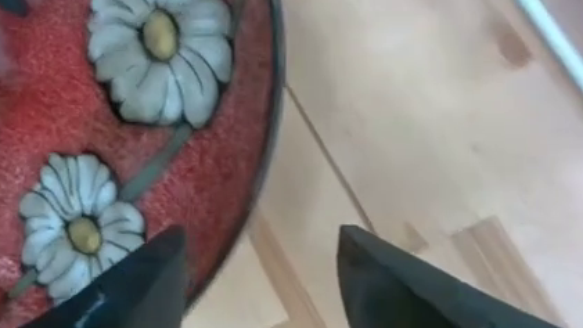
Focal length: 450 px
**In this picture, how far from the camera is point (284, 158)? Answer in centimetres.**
18.9 cm

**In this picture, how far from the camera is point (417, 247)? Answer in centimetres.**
17.8 cm

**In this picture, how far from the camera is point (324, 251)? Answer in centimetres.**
18.2 cm

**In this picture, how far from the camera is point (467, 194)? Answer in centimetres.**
17.9 cm

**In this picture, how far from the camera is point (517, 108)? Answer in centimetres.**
18.2 cm

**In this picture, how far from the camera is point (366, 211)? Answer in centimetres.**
18.2 cm

